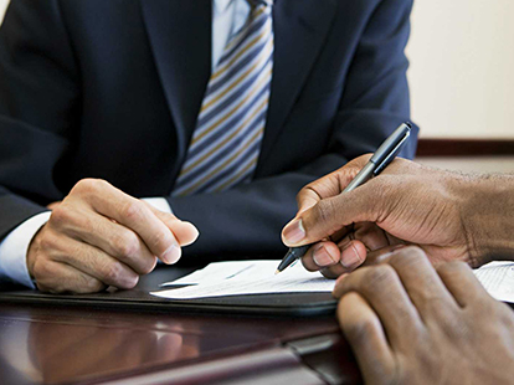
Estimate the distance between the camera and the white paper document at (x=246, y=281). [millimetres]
977 mm
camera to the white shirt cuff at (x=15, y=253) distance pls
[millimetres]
1135 mm
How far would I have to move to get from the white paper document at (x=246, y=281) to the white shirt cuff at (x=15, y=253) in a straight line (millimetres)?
290 mm
